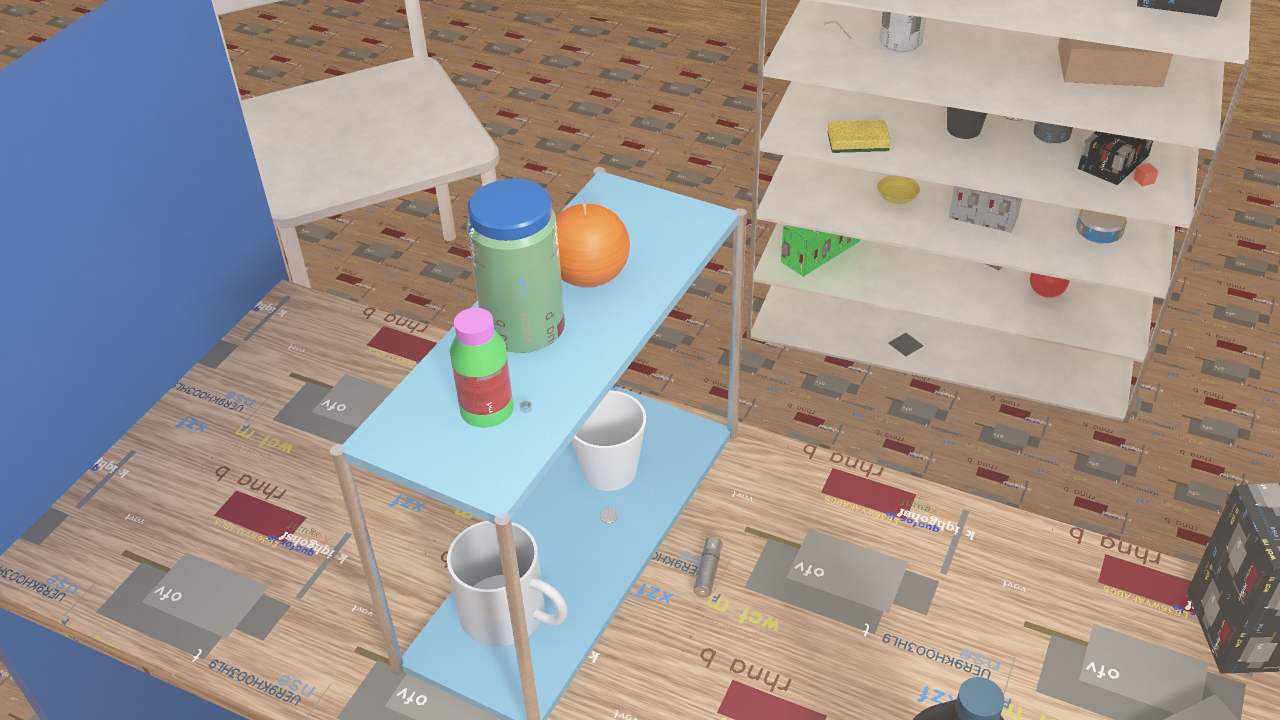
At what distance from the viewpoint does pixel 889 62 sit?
7.364 ft

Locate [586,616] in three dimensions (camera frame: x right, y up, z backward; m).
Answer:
(-0.053, -0.254, -1.275)

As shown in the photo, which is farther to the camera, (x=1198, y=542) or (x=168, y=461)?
(x=1198, y=542)

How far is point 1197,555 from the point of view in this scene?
223.2cm

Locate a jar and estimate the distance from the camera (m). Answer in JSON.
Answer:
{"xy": [517, 262], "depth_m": 1.032}

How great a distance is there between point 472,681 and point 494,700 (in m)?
0.031

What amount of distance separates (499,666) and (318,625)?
197mm

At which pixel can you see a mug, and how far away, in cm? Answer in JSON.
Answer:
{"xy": [486, 572], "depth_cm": 130.0}

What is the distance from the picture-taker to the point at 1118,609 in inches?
50.30

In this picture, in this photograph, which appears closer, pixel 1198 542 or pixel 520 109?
pixel 1198 542

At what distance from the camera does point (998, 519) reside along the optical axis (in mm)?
1364

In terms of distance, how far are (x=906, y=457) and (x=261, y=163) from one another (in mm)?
1315

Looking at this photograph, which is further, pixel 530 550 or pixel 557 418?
pixel 530 550

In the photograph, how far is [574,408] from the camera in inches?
41.65

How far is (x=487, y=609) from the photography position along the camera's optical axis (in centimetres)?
121.0

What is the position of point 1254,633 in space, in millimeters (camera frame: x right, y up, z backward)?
(562, -250, -1176)

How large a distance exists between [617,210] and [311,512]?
0.479m

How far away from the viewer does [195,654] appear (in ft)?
4.157

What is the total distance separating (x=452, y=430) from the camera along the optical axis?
1.043m
